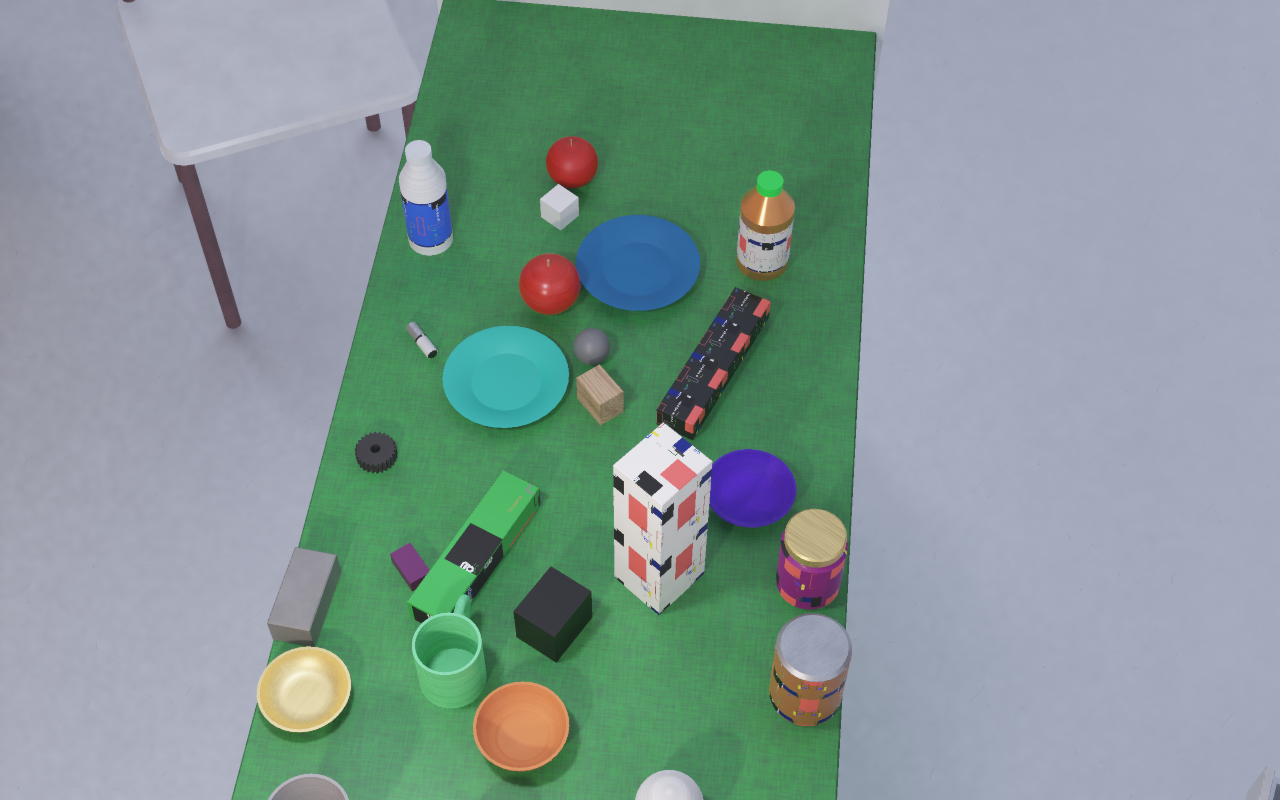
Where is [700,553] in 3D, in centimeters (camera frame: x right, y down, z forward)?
(6.3, 16.0, 179.0)

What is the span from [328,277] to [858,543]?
1103mm

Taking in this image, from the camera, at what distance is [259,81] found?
2.848m

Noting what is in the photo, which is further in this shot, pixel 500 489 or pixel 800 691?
pixel 500 489

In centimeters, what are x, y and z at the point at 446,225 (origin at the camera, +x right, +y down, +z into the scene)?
(-23.2, -21.0, 206.5)

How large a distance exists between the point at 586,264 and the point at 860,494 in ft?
3.364

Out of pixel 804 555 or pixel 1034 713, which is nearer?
pixel 804 555

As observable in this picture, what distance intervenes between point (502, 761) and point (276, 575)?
122.8 cm

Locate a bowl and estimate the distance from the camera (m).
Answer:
[521, 726], 1.731 m

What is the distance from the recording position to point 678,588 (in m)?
1.804

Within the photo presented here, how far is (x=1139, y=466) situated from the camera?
296.9cm

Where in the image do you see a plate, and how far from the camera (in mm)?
(505,376), 1981 mm

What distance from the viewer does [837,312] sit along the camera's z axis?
204.3 centimetres

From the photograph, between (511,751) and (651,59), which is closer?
(511,751)

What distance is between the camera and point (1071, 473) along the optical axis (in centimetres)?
296.0

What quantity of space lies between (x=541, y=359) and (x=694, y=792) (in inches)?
22.58

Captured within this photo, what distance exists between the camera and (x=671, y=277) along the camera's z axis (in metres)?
2.067

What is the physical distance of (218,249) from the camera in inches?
116.70

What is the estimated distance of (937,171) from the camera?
3.362 metres
